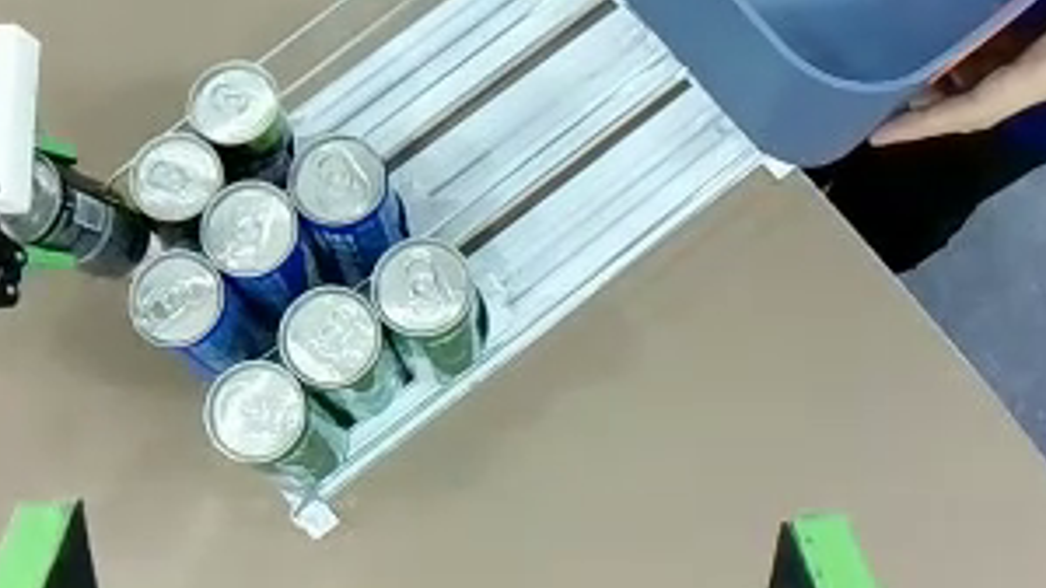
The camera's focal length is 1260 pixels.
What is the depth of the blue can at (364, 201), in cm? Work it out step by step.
Physical size ~ 4.9 cm
Endpoints: (309, 227), (395, 187)
Apparent size = sqrt((395 - 309)**2 + (227 - 187)**2) = 95 px
Depth = focal length * physical size / apparent size = 1260 * 4.9 / 95 = 65.0 cm
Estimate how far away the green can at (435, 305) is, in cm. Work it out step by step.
Physical size ~ 4.7 cm
Endpoints: (391, 328), (475, 286)
Apparent size = sqrt((475 - 391)**2 + (328 - 286)**2) = 94 px
Depth = focal length * physical size / apparent size = 1260 * 4.7 / 94 = 63.0 cm
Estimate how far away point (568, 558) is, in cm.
71.3
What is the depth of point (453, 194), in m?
0.787
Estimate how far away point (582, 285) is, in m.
0.759
